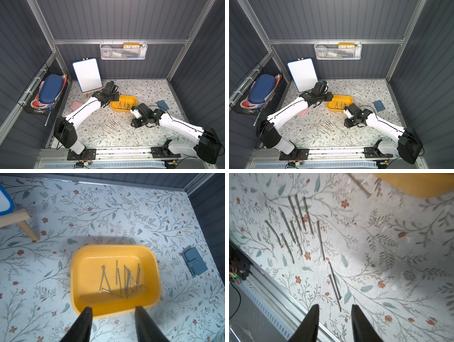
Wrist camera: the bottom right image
the single nail at 360,184 lateral side vs the fingertips	right
the single nail at 360,184 ahead of fingertips along the gripper's axis	127 mm
